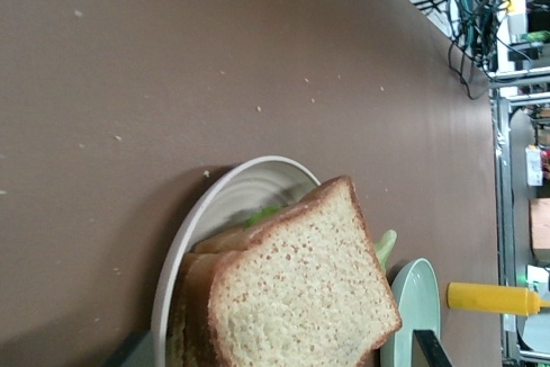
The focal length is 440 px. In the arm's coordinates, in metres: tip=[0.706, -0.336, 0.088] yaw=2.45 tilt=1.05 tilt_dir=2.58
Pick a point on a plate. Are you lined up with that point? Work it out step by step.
Plate: at (217, 208)
Where the gripper would land if lowered straight down: (118, 306)
Error right in the image ≈ 0.058 m
Error up in the image ≈ 0.045 m
Image right, in the arm's axes = (cos(yaw), sin(yaw)) = (cos(2.45), sin(2.45)) = (-0.770, 0.638)
Image up, in the arm's axes = (-sin(yaw), cos(yaw)) = (-0.638, -0.770)
Move = error right * image right + error up * image up = 0.058 * (-0.770, 0.638) + 0.045 * (-0.638, -0.770) = (-0.073, 0.002) m
Goal = tip + move = (0.706, -0.336) + (-0.073, 0.002) = (0.633, -0.334) m
Length of the move = sqrt((-0.073)^2 + 0.002^2) = 0.073 m
Lined up (within 0.02 m)? 0.073 >= 0.02, so no
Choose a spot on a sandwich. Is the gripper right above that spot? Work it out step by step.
Sandwich: at (297, 328)
Where the gripper would land if lowered straight down: (118, 306)
Error right in the image ≈ 0.065 m
Error up in the image ≈ -0.021 m
Image right, in the arm's axes = (cos(yaw), sin(yaw)) = (cos(2.45), sin(2.45)) = (-0.770, 0.638)
Image up, in the arm's axes = (-sin(yaw), cos(yaw)) = (-0.638, -0.770)
Move = error right * image right + error up * image up = 0.065 * (-0.770, 0.638) + (-0.021) * (-0.638, -0.770) = (-0.037, 0.058) m
Goal = tip + move = (0.706, -0.336) + (-0.037, 0.058) = (0.669, -0.278) m
Length of the move = sqrt((-0.037)^2 + 0.058^2) = 0.069 m
Lined up (within 0.02 m)? 0.069 >= 0.02, so no
